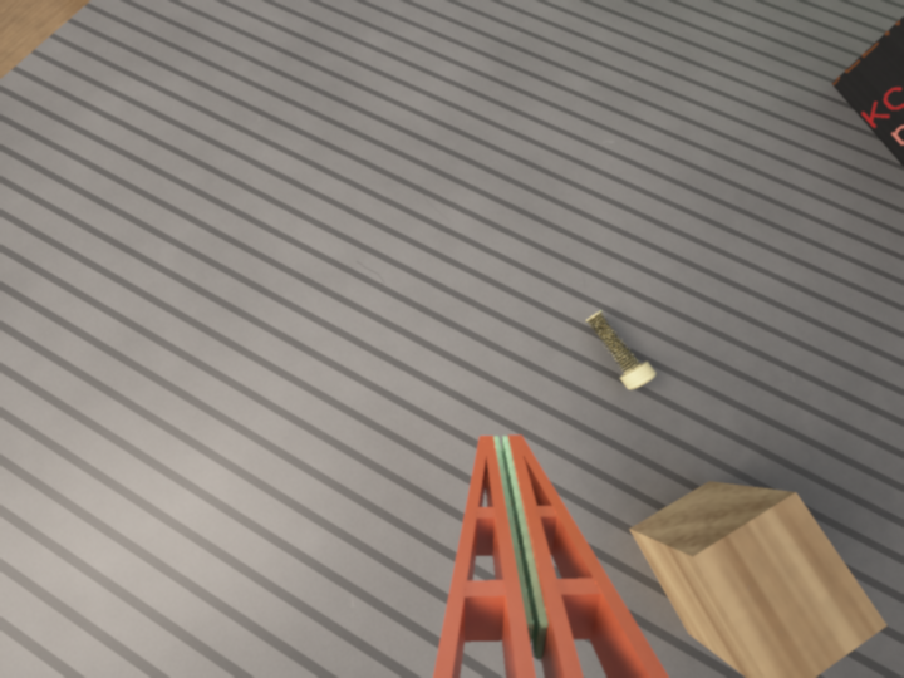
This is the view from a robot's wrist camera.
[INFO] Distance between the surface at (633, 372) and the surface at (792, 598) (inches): 3.0
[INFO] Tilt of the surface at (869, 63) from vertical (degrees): 0
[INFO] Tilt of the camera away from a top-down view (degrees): 16
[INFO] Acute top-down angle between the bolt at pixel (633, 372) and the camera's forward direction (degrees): 36
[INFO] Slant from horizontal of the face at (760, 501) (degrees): 90
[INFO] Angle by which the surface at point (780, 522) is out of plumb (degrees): 90
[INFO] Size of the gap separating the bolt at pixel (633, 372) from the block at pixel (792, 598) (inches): 1.7
